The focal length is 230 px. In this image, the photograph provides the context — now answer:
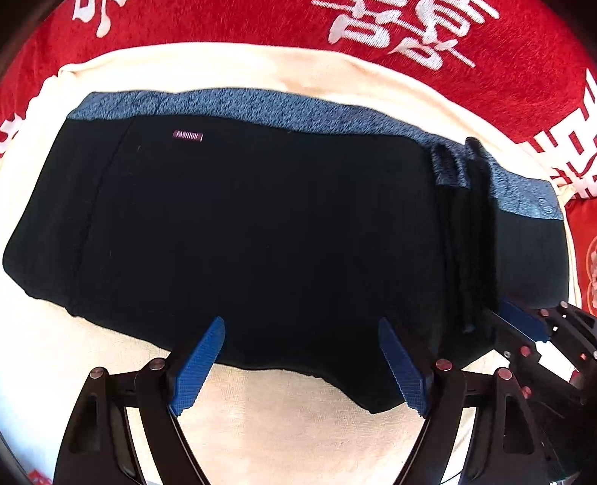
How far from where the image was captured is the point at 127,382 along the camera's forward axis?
0.180 feet

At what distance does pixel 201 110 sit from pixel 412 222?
0.171 m

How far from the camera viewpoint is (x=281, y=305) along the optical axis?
0.392ft

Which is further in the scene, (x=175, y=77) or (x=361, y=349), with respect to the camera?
(x=175, y=77)

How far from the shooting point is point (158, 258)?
0.117 metres

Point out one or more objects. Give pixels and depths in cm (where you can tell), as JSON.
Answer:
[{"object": "cream towel", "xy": [307, 422]}, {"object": "pants", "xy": [253, 238], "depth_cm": 12.7}, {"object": "blue patterned waistband", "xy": [283, 109], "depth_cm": 15.5}]

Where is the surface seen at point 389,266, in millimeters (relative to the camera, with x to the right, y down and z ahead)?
(53, 13, 127)

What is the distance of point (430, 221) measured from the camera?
5.40 inches

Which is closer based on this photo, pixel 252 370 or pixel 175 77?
pixel 252 370

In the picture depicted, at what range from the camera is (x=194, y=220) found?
0.408 ft

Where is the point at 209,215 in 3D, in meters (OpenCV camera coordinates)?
(-0.051, -0.016, 0.126)

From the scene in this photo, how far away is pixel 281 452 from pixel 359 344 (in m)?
0.088

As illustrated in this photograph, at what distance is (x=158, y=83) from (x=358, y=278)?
244 millimetres

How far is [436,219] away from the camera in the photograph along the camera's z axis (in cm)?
13.9

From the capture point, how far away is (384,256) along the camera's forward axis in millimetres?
129

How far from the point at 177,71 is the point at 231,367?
0.255 meters

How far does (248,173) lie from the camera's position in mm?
136

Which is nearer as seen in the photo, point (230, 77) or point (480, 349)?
point (480, 349)
